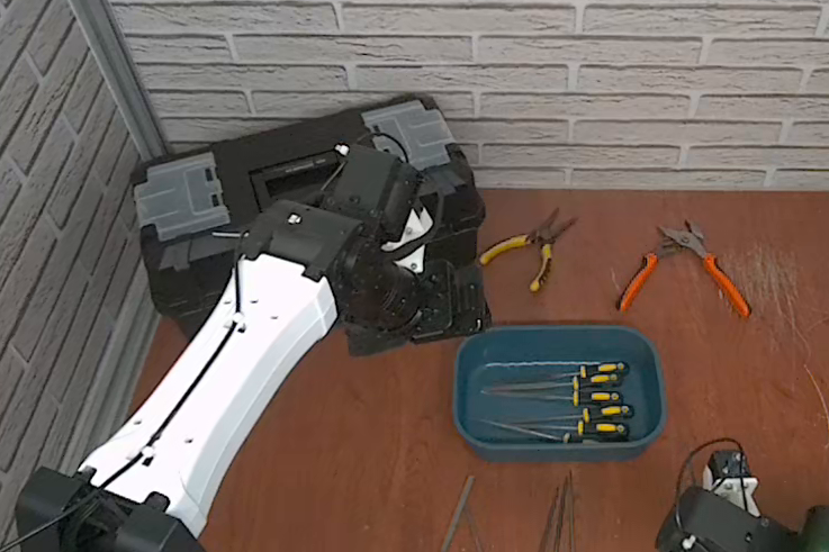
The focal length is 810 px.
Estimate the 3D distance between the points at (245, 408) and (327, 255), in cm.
11.3
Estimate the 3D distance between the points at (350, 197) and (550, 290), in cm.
52.3
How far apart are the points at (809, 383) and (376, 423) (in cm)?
54.1
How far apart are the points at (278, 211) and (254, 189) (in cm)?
43.7
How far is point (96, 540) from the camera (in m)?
0.490
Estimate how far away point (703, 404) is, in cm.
100.7
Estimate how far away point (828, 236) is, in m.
1.207
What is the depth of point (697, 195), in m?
1.238
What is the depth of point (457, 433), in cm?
90.3
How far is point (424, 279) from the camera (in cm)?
72.4
